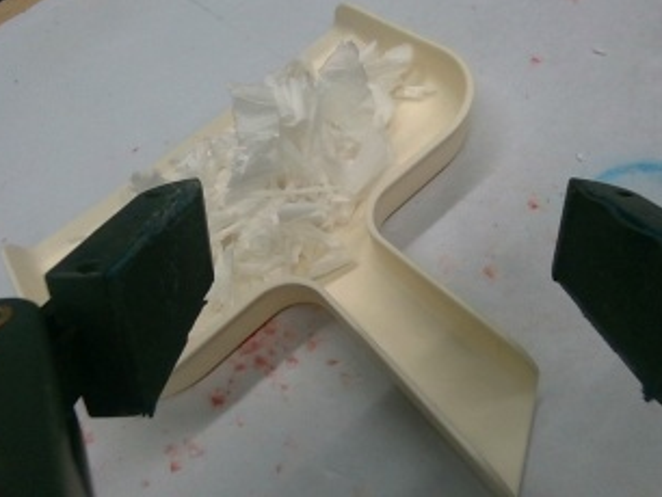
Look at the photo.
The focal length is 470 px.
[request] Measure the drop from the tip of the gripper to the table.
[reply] Roughly 0.048 m
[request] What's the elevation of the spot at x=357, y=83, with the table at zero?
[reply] Roughly 0.028 m
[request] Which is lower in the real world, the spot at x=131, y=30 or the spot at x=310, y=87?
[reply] The spot at x=131, y=30
